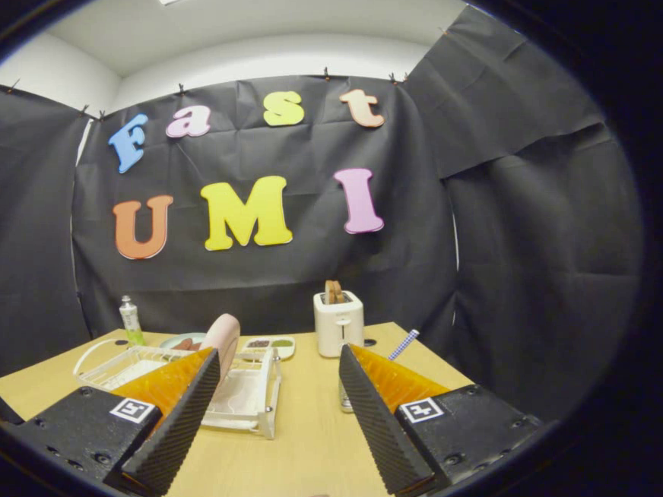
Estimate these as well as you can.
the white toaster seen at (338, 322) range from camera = 58.4 cm
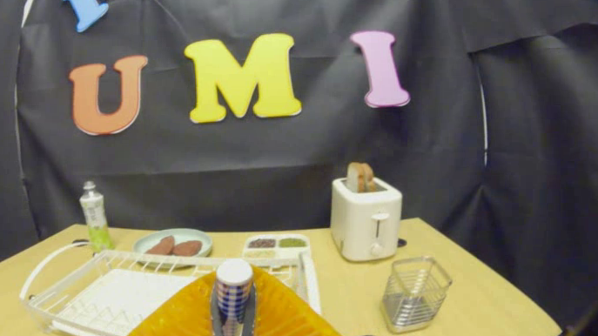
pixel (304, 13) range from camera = 81.8 cm
